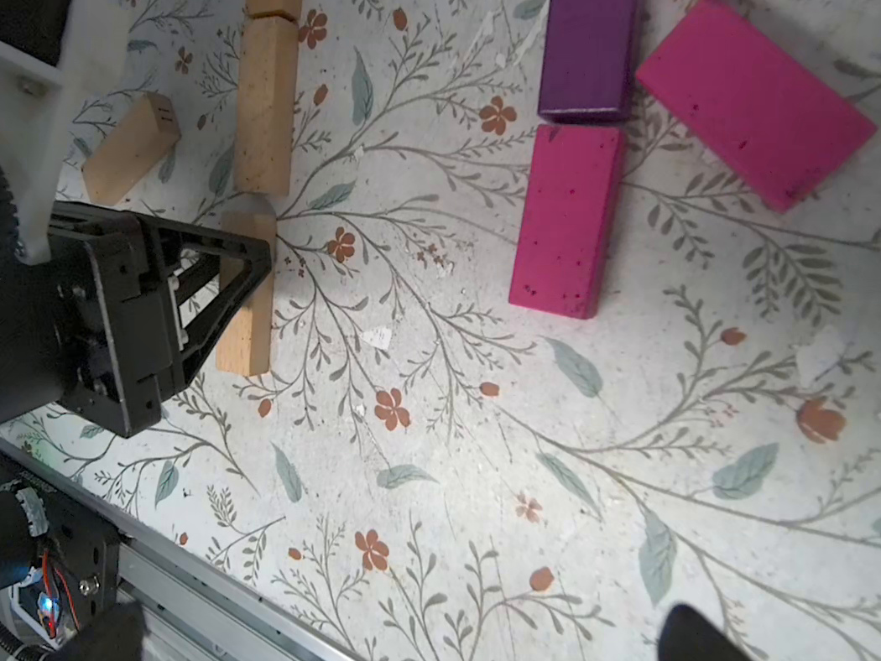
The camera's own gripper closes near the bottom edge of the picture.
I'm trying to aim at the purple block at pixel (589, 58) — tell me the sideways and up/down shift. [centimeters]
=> 6.0 right and 7.5 up
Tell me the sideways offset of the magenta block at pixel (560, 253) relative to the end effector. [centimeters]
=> 5.3 right
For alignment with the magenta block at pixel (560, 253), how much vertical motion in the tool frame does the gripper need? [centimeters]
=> 1.8 up
